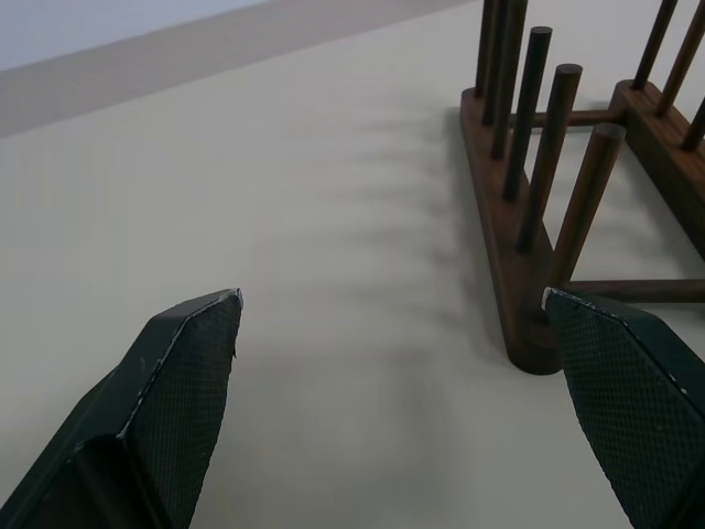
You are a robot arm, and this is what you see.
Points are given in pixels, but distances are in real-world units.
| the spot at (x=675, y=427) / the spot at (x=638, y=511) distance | 1.8 centimeters |
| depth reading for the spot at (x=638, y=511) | 6.9 centimeters |
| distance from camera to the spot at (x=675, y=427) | 6.2 centimeters |
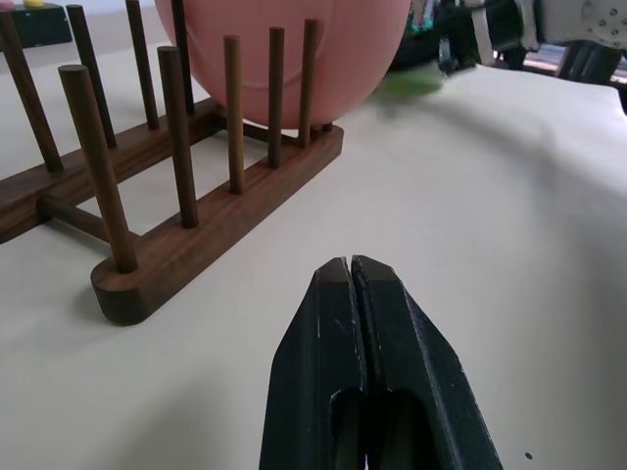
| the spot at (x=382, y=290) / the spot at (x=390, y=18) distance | 19.5 centimeters |
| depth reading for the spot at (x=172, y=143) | 15.9 centimeters |
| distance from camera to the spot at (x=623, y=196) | 29.0 centimeters |
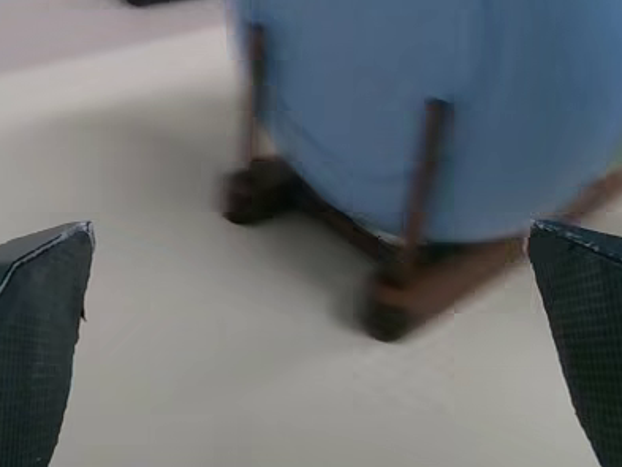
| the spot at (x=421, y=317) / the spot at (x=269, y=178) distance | 10.2 centimeters |
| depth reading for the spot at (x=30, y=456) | 7.4 centimeters |
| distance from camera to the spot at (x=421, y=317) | 26.0 centimeters |
